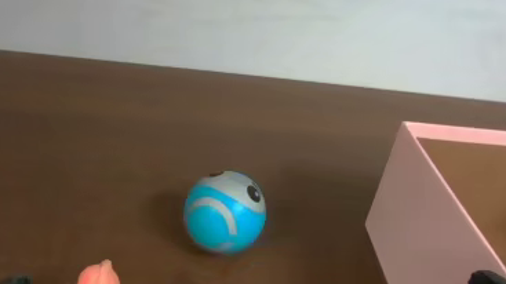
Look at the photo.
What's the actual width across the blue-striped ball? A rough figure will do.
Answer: Close to 0.05 m.
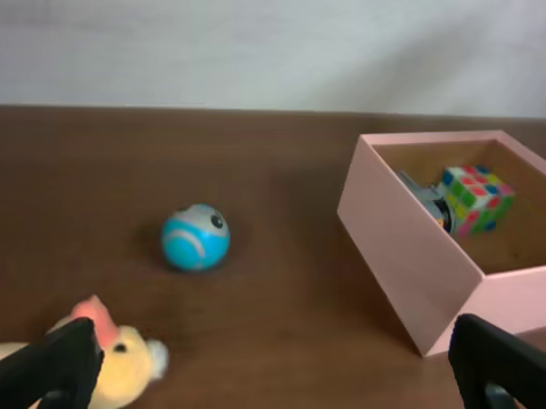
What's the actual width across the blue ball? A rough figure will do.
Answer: Close to 0.06 m.
